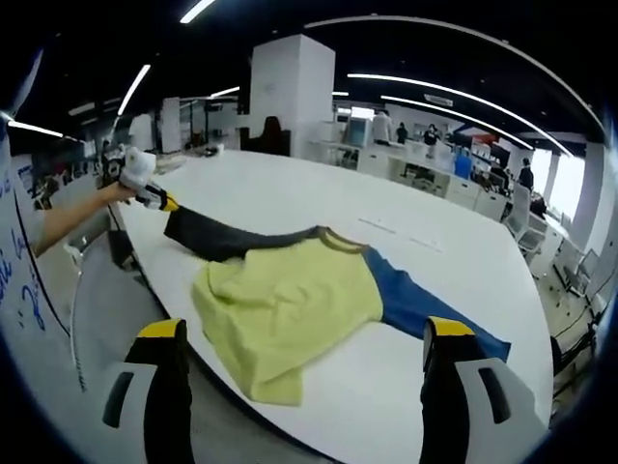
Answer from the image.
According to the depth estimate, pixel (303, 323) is 30.5 cm from the camera.
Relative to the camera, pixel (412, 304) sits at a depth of 34.0 cm.
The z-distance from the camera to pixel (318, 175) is 106.3 cm.
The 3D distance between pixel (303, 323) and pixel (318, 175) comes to 88.5 cm.
